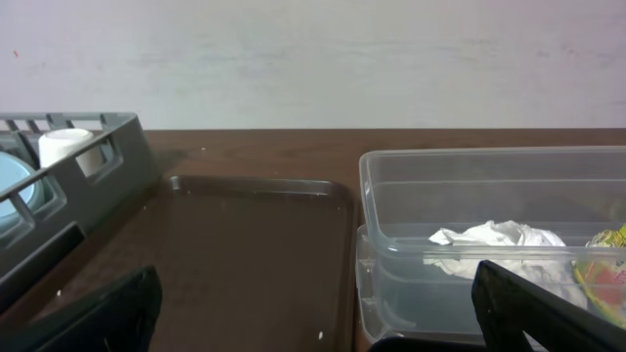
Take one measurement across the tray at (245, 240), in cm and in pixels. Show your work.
Actual size ≈ 30.1 cm
Opposite edges: (63, 260), (353, 269)
Size in pixels = √((353 − 63)² + (269 − 260)²) = 290 px
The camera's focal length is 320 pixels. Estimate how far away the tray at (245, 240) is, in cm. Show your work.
Depth = focal length × actual size / size in pixels = 320 × 30.1 / 290 = 33.2 cm
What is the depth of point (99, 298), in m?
0.074
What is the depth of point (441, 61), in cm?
53.2
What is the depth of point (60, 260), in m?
0.338
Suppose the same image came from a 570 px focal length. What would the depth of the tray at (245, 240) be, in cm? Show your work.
Depth = focal length × actual size / size in pixels = 570 × 30.1 / 290 = 59.2 cm
